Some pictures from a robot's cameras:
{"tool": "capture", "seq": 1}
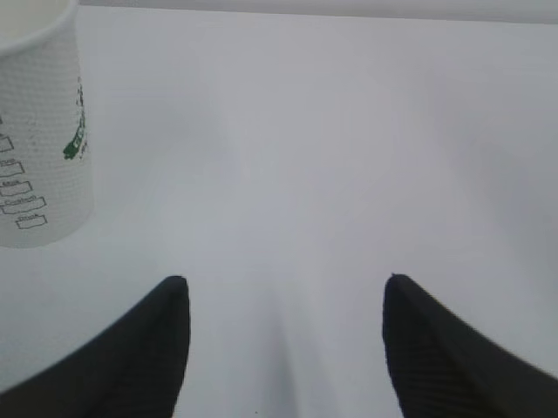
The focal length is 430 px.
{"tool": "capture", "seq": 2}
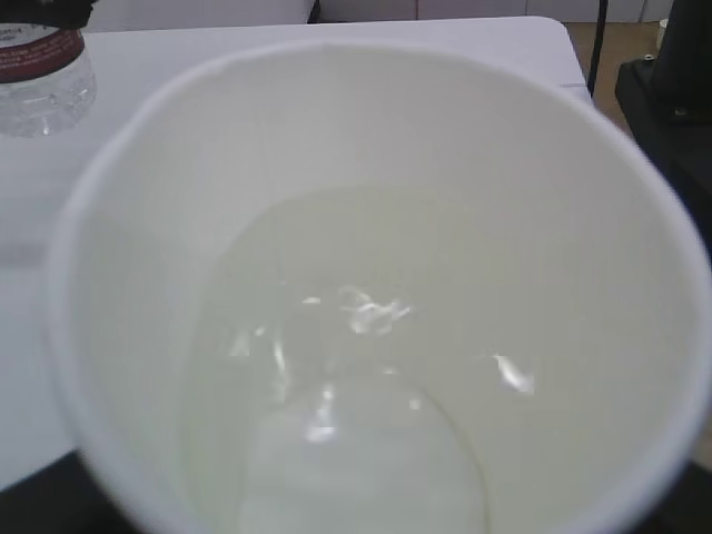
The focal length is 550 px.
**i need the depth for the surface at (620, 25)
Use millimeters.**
That's 1715 mm.

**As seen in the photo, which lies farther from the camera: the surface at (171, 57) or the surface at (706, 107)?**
The surface at (171, 57), it's more distant.

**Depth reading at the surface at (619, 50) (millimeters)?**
Close to 1618 mm.

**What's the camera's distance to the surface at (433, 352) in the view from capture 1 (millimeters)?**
86 mm.

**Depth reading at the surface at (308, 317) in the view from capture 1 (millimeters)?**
Its depth is about 214 mm.

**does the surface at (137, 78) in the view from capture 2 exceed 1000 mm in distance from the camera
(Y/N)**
N

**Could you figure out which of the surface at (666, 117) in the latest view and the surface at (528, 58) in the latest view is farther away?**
I'd go with the surface at (528, 58) in the latest view.

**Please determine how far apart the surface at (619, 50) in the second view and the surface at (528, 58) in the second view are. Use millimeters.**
That's roughly 1387 mm.

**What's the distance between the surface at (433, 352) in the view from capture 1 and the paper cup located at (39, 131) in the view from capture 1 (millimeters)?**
They're about 161 mm apart.

